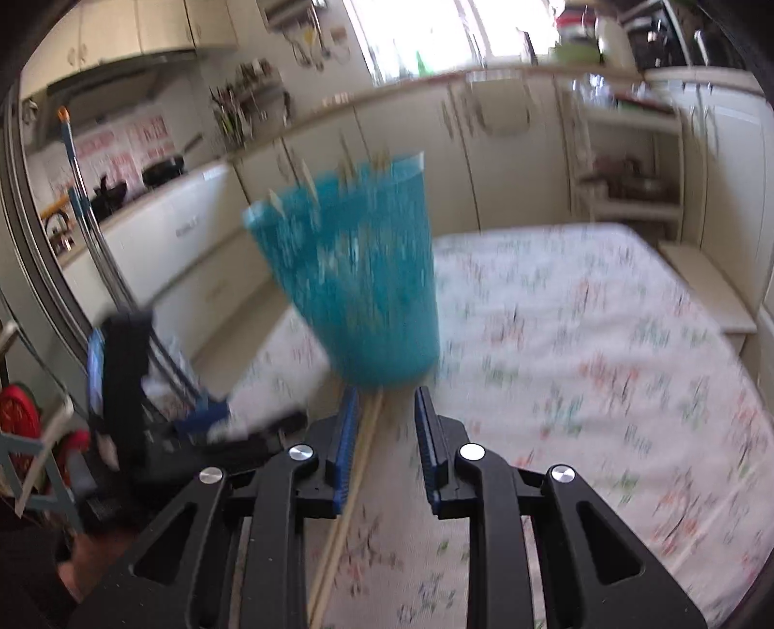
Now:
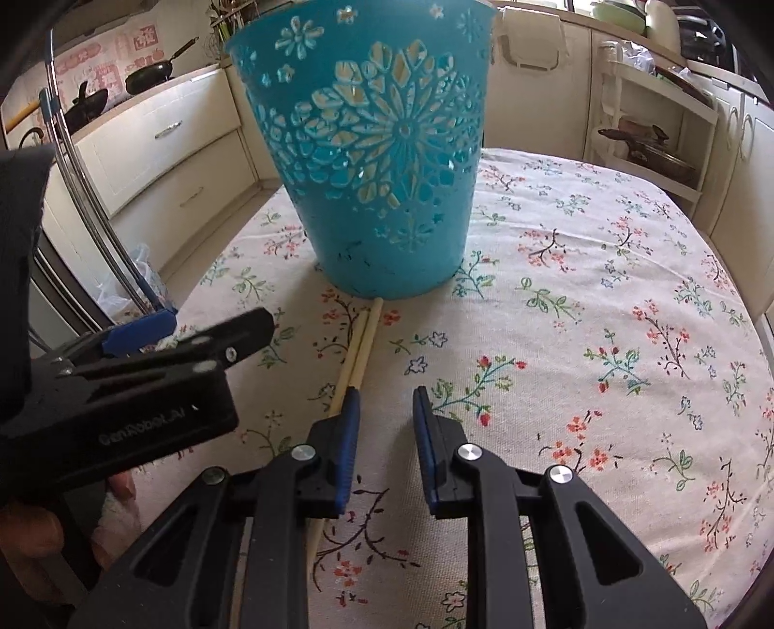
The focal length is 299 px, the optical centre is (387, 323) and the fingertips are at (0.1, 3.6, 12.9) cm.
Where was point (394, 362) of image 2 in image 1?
[390, 436]
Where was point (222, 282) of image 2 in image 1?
[260, 383]
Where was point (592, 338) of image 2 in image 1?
[539, 397]
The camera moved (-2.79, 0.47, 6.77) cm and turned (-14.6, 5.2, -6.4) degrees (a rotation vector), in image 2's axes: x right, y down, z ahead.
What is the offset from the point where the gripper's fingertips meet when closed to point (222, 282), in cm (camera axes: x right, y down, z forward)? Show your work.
Match in image 1: (260, 383)
Lens distortion: too large to triangulate
Depth: about 20.6 cm
Right of the camera: about -12.9 cm
Down from the camera: about -3.2 cm
Offset = (right, down, depth) - fingertips = (-12.9, -3.2, 20.6) - (0.1, 3.6, 12.9) = (-13.0, -6.8, 7.7) cm
Would the fingertips close on that exact spot? no
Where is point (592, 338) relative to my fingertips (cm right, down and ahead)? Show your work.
Match in image 1: (539, 397)
Lens distortion: too large to triangulate
Depth: about 13.7 cm
Right of the camera: about 11.4 cm
Down from the camera: about 0.8 cm
Offset = (right, down, depth) - fingertips = (11.4, 0.8, 13.7) - (0.1, 3.6, 12.9) = (11.3, -2.8, 0.8) cm
Would the fingertips close on that exact spot? no
